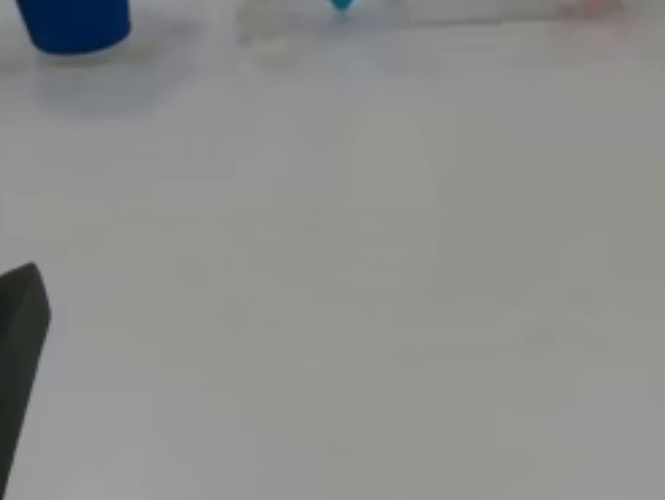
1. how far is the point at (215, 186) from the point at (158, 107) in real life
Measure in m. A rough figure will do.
0.08m
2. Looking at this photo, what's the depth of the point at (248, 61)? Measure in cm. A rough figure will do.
51cm
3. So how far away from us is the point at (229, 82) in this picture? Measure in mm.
492mm
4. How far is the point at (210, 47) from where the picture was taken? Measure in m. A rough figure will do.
0.53m
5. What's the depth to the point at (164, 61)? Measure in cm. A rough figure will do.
52cm
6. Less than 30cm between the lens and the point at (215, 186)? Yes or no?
no
